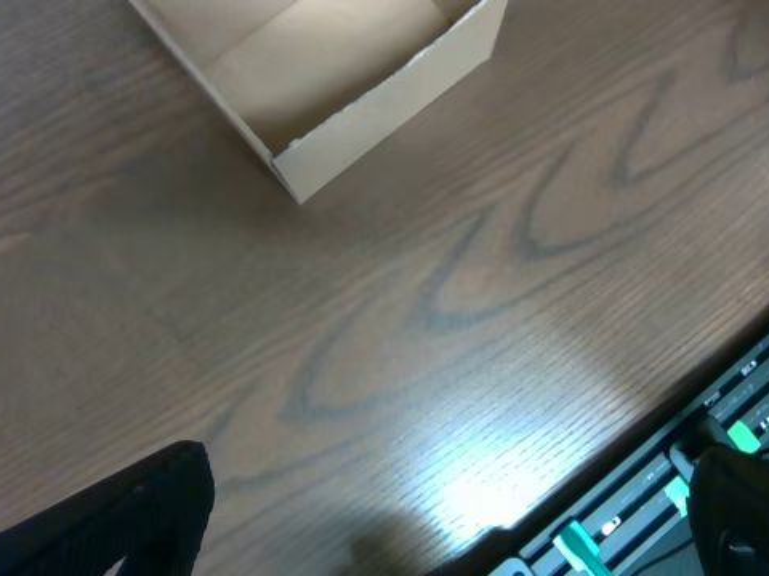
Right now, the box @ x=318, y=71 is 38cm from the gripper tips.
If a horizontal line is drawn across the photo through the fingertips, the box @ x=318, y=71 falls above it.
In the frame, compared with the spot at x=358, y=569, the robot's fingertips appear higher.
